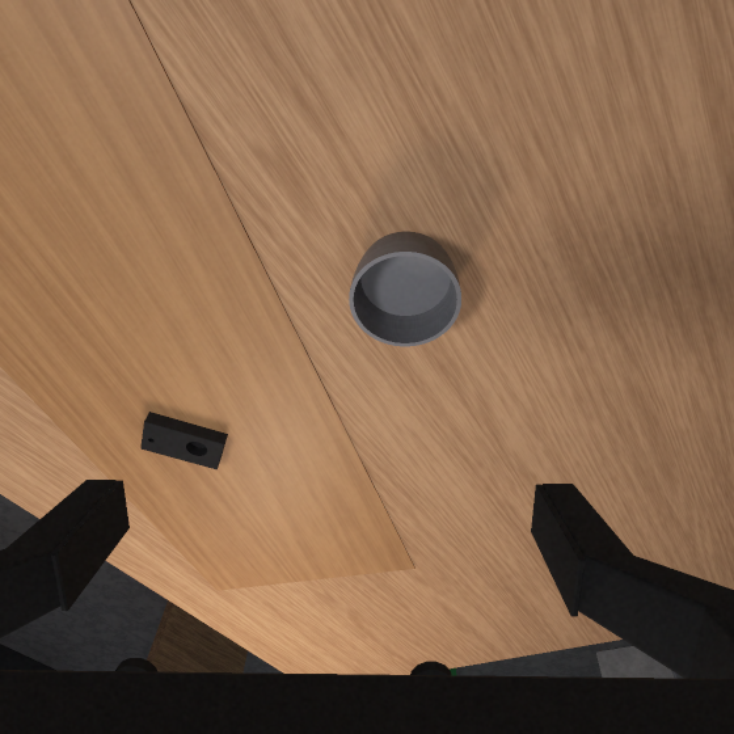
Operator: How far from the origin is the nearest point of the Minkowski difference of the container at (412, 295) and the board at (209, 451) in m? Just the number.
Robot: 0.185
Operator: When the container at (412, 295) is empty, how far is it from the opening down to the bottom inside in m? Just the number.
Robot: 0.028
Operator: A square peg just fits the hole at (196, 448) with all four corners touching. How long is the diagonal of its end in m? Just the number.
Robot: 0.018
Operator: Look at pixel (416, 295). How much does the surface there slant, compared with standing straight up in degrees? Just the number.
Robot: 90
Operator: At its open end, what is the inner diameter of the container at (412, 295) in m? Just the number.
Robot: 0.063
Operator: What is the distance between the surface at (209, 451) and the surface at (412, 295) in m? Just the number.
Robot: 0.231
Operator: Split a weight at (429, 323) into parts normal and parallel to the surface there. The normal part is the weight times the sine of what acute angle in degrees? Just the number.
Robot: 6
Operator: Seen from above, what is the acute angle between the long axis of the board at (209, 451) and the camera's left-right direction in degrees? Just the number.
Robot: 20
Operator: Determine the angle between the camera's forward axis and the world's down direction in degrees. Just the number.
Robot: 40
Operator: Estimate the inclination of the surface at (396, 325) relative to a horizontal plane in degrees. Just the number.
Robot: 83
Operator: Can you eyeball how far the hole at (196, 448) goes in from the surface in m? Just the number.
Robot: 0.009
